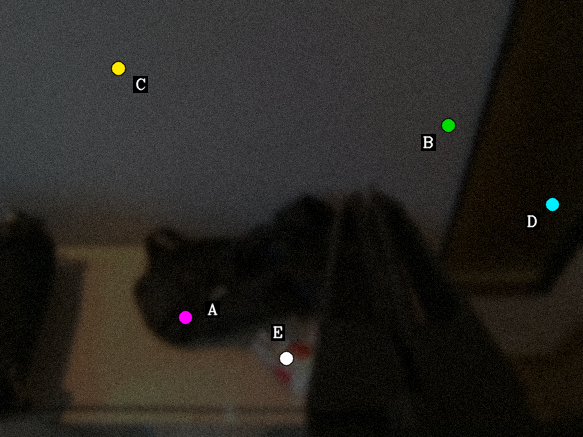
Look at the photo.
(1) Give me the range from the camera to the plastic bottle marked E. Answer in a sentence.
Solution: Its depth is about 63.1 cm.
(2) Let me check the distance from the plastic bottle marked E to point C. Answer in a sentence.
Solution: My estimate is 52.1 cm.
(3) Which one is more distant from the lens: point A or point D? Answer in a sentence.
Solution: Point D is farther.
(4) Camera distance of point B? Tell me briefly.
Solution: Somewhere near 63.8 cm.
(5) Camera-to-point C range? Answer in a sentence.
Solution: Its depth is about 60.8 cm.
